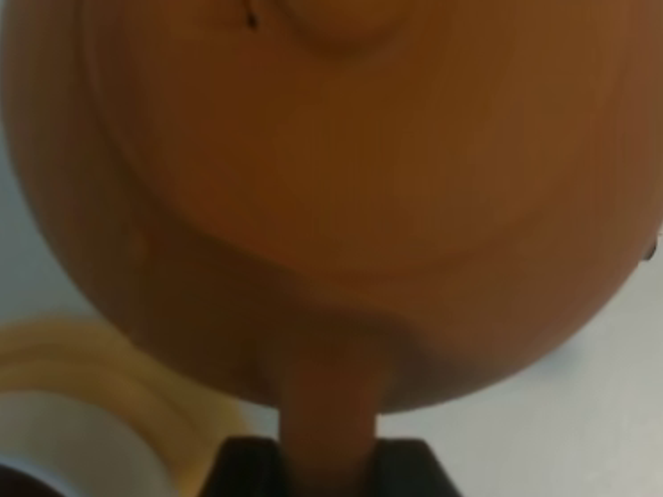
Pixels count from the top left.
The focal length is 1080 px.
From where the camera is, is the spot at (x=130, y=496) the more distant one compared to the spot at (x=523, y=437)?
no
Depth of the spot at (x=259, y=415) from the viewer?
18.9 centimeters
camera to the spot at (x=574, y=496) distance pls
19.0 centimeters
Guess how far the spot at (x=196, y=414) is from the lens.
18.8 centimeters
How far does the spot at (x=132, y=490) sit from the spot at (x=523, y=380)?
6.9 centimeters
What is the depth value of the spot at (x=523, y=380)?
18.9 centimeters
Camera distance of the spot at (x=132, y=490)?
16.6 centimeters
